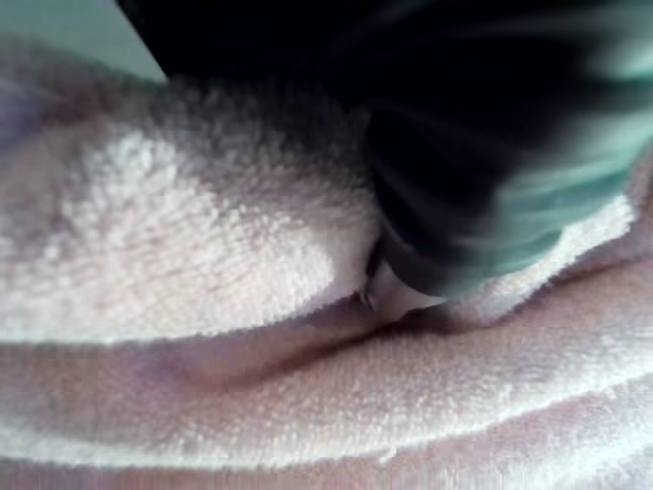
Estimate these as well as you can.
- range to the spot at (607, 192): 68 mm
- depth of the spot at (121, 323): 79 mm
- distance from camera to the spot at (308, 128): 79 mm
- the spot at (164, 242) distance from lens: 75 mm
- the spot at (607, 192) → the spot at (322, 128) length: 67 mm
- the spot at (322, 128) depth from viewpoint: 80 mm
